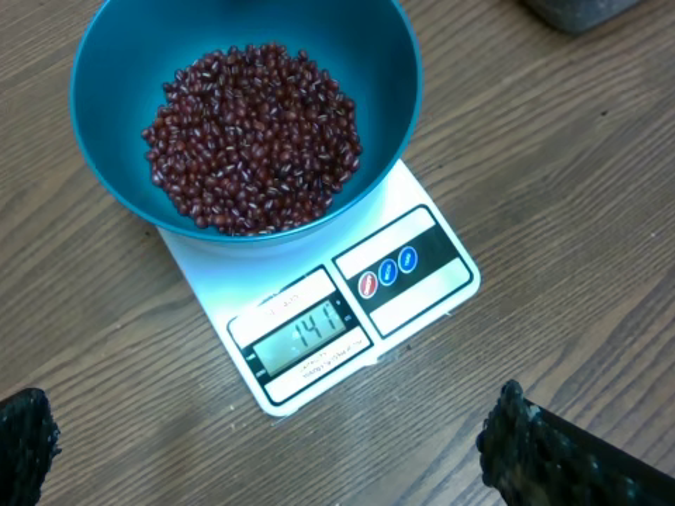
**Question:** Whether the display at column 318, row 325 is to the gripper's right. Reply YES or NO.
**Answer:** YES

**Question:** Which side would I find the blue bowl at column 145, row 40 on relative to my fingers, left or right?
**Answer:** left

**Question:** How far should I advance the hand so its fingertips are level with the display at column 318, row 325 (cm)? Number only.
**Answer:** 15.0

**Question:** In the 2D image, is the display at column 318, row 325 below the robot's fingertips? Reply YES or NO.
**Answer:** NO

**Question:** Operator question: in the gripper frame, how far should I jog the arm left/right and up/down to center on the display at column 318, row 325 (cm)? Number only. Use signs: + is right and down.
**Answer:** [2.4, 8.2]

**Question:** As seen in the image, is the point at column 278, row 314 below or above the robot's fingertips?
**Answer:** above

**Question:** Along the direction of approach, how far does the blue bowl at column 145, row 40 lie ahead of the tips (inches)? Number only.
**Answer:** 8.3

